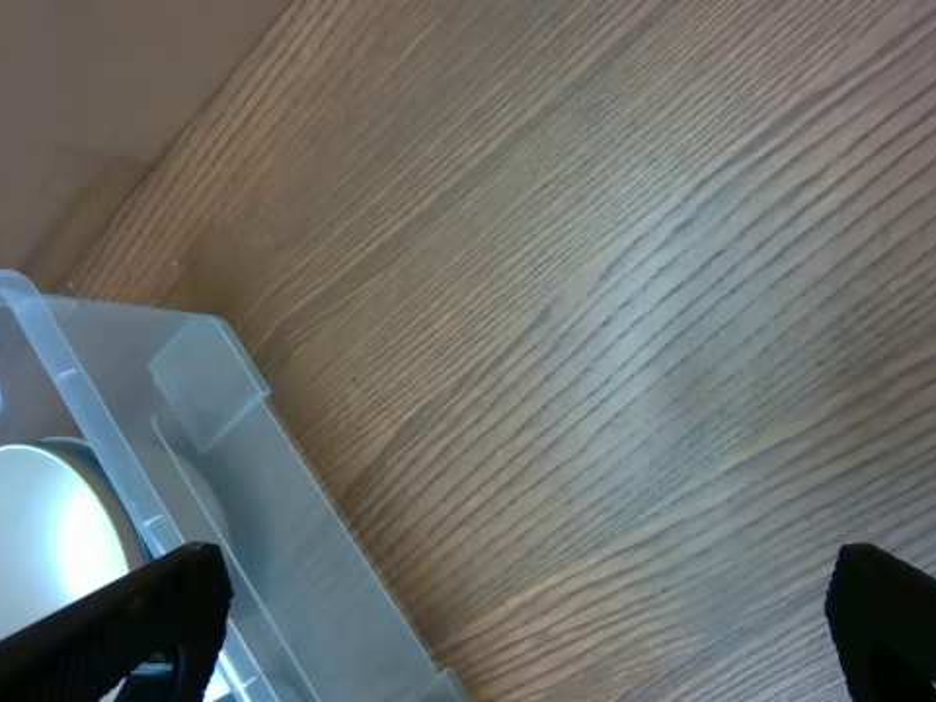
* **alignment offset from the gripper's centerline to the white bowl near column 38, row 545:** left: 299 millimeters; down: 200 millimeters
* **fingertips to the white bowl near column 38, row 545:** 426 millimeters
